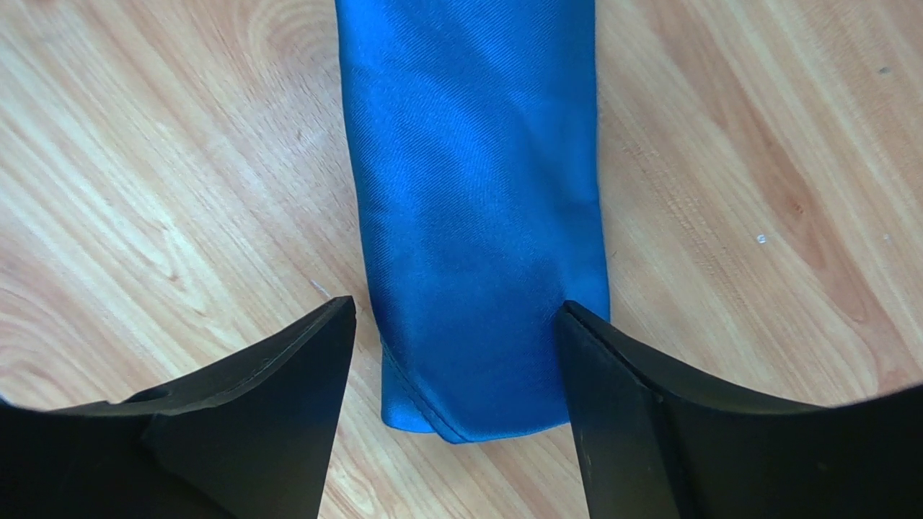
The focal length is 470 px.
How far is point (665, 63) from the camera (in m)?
0.150
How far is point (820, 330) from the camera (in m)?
0.169
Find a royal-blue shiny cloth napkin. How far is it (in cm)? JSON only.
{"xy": [469, 71], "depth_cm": 13.4}
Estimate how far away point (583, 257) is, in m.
0.150
